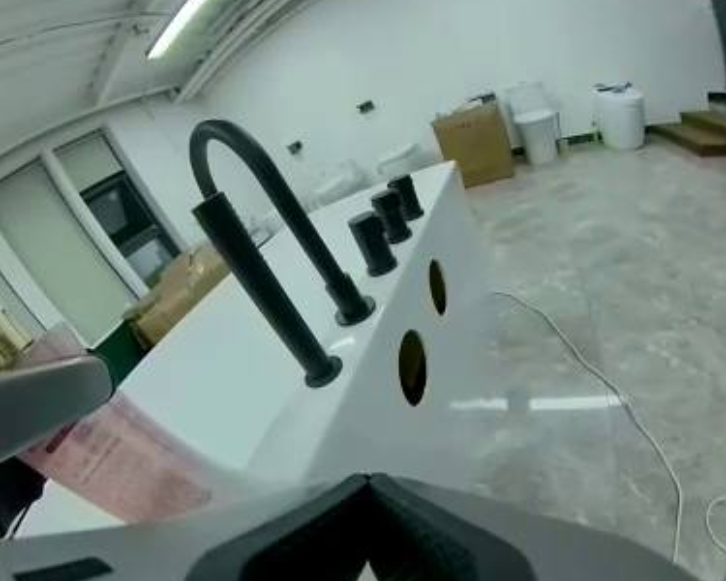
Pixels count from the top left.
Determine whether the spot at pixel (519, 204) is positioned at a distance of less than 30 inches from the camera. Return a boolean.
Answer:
false
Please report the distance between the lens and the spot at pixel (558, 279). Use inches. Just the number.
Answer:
41.9
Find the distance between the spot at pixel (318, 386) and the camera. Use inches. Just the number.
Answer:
10.8
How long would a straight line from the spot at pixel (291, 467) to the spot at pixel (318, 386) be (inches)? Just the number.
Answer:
3.4
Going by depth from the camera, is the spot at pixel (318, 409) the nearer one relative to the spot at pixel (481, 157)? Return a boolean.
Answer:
true
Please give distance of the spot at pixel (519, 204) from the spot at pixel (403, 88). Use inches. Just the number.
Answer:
83.6
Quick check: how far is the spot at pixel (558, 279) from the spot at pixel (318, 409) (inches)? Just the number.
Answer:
46.5
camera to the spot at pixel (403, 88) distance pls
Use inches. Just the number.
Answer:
118.2
